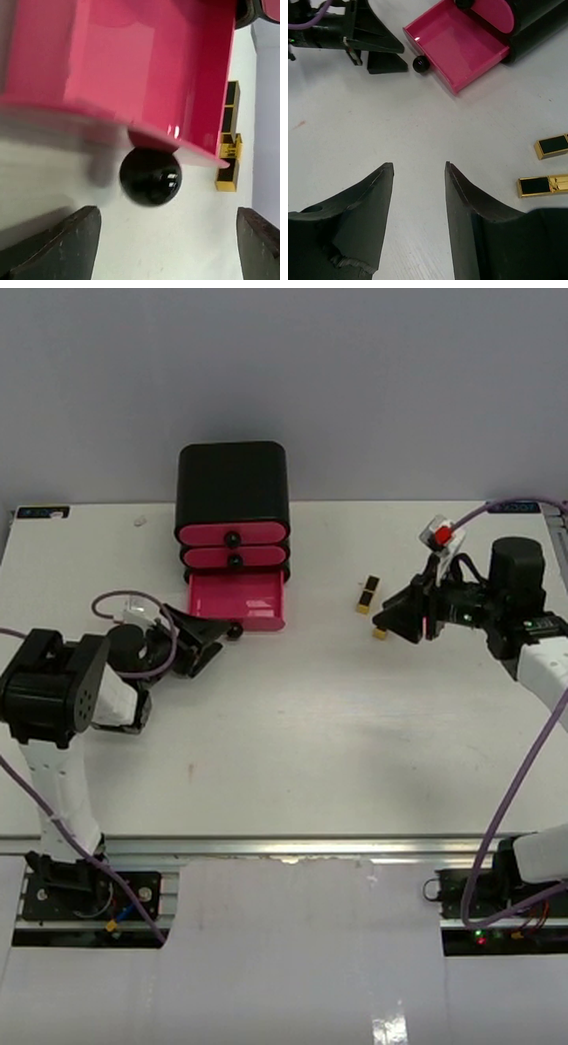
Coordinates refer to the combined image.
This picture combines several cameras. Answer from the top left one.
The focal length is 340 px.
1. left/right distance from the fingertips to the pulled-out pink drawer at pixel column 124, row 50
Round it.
Left 2 centimetres.
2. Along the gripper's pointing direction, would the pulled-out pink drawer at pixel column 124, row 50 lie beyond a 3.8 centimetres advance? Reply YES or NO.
YES.
